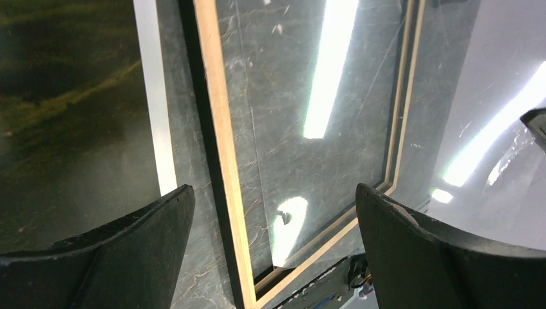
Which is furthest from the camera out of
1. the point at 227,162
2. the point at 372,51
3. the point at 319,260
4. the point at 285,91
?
the point at 319,260

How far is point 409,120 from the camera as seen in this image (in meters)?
0.500

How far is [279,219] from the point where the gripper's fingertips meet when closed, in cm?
17.4

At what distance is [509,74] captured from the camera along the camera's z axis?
605mm

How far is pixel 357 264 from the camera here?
498mm

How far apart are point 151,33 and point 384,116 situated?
356 millimetres

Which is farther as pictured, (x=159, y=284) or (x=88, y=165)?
(x=88, y=165)

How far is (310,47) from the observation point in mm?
269

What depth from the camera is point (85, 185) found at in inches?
6.59

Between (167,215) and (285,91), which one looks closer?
(167,215)

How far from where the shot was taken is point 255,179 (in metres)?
0.269

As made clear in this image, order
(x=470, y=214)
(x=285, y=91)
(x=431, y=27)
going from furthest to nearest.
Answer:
(x=470, y=214)
(x=431, y=27)
(x=285, y=91)

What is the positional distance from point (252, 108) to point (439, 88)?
490 millimetres

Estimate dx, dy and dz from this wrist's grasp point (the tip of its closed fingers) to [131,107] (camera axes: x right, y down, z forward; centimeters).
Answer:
(-8.8, -4.8, 2.1)

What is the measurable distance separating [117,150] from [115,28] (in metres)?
0.071

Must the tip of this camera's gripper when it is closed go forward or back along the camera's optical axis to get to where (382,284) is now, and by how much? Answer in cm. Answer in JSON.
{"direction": "back", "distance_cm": 3.8}

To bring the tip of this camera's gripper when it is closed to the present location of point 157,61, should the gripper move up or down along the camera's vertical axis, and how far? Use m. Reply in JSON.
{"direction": "up", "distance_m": 0.077}

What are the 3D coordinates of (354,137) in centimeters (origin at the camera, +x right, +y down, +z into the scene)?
(10.4, -2.5, 37.8)

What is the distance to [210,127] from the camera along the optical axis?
20.4 centimetres

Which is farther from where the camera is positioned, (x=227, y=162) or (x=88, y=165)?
(x=227, y=162)

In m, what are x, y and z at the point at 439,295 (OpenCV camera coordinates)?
(0.042, 0.037, 0.072)

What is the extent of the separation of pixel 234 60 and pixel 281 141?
9.5 cm

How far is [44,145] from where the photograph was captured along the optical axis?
14.7cm

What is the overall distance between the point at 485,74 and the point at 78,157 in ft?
2.567

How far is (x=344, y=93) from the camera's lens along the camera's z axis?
331 millimetres

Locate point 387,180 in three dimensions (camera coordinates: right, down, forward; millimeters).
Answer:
(191, 43, 485)

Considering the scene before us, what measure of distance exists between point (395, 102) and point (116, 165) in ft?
1.283
